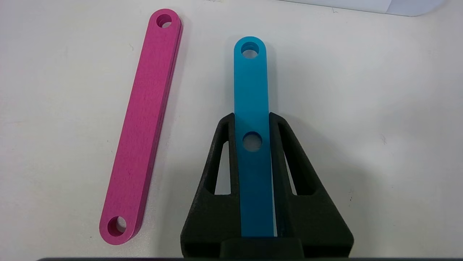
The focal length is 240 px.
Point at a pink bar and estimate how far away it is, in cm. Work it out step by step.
Position in the image: (158, 53)
Opposite edges: (123, 122), (160, 131)
Span in pixels = √((160 − 123)² + (131 − 122)²) = 38 px
True span ≈ 1.9 cm
Depth = focal length × true span ÷ span in pixels = 240 × 1.9 ÷ 38 = 12.0 cm
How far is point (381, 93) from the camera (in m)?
0.12
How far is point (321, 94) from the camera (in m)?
0.12
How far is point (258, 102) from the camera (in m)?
0.12
